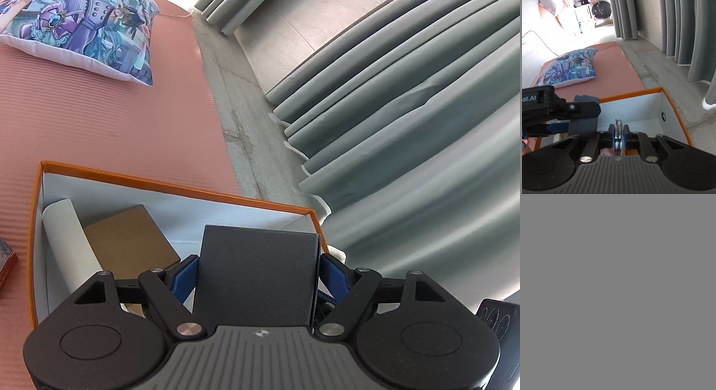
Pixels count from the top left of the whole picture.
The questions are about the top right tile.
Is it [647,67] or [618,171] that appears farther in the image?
[647,67]

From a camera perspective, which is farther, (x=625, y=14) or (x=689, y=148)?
(x=625, y=14)

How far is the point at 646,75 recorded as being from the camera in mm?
487

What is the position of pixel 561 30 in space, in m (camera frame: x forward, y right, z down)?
(1.346, -0.891, -1.036)

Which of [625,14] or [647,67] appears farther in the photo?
[625,14]

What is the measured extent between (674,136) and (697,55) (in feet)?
1.01

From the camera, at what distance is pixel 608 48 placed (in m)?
0.82

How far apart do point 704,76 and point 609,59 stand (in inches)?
20.61

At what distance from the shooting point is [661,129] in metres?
0.28

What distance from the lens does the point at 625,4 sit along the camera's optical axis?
718 mm

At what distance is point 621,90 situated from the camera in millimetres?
427

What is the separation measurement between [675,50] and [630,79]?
301 millimetres

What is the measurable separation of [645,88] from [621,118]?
192 mm

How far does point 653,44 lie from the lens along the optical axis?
30.94 inches

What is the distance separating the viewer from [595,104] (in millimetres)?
130

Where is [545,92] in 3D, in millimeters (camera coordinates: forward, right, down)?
(69, -54, -4)

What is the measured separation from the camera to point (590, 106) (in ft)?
0.41
